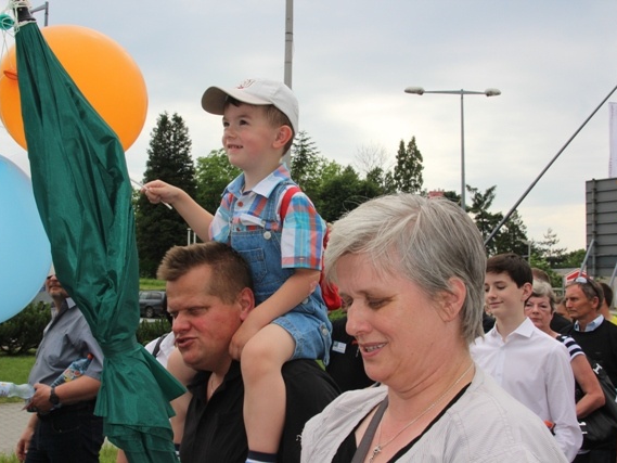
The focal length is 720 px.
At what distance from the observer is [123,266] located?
86.1 inches

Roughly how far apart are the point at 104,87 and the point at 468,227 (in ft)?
5.34

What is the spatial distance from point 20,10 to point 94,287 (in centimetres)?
93

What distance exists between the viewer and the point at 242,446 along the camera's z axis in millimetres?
2658

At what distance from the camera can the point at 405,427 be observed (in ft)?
5.80

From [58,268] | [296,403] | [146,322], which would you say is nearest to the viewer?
[58,268]

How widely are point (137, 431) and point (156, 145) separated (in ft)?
241

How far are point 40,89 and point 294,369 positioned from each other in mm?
1306

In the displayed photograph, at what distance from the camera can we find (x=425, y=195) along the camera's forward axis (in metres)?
1.94

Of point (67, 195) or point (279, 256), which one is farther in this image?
point (279, 256)

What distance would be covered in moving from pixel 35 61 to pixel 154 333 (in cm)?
1382

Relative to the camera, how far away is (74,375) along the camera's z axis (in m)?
4.77

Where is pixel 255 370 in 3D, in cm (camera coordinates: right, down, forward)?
(-19, 48, 250)

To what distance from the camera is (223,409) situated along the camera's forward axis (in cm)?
274

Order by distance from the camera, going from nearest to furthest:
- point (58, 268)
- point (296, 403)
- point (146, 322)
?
1. point (58, 268)
2. point (296, 403)
3. point (146, 322)

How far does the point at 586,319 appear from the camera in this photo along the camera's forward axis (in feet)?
22.9

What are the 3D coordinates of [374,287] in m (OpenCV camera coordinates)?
(0.16, 0.14, 1.75)

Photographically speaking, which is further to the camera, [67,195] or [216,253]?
[216,253]

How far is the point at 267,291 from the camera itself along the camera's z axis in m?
2.80

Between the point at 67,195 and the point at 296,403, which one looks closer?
the point at 67,195

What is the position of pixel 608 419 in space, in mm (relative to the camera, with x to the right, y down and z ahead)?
(2085, 1303, 5014)

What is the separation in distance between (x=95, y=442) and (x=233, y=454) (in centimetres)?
266

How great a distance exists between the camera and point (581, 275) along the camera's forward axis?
774cm
